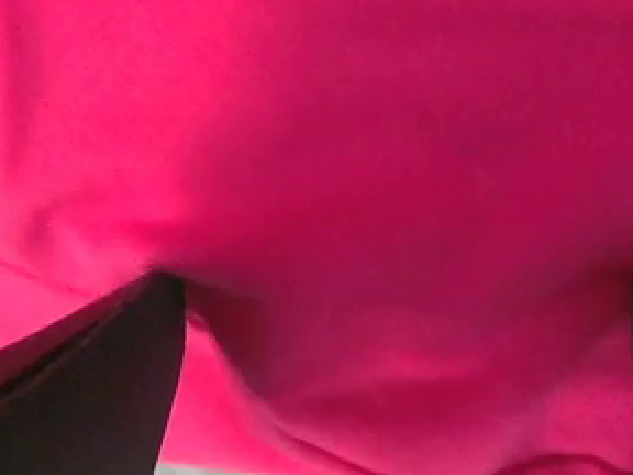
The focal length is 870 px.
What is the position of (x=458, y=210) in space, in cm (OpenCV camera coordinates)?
(2.2, -0.4, 13.4)

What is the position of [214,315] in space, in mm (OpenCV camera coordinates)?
(-17, 13, 156)

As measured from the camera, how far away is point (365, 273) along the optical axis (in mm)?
144

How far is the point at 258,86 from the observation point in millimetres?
131

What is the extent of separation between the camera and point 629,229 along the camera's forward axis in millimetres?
131

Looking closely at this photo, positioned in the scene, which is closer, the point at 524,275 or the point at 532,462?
the point at 524,275

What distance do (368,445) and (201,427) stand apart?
34 millimetres

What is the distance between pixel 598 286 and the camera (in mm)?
140

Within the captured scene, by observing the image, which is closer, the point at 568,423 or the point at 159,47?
the point at 159,47

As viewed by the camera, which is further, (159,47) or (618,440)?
(618,440)

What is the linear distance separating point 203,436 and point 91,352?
6.4 centimetres

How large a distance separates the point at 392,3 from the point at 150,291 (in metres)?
0.058

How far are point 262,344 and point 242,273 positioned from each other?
0.052 ft

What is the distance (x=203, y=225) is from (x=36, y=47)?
37 millimetres

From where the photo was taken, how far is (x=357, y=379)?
157 mm

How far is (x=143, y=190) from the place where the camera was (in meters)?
0.142

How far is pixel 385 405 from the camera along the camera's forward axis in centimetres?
15.8

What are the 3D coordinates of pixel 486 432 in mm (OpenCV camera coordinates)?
(31, 35, 156)

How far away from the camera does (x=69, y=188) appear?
0.474ft

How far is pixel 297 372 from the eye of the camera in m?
0.159

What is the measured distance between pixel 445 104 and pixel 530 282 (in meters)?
0.034
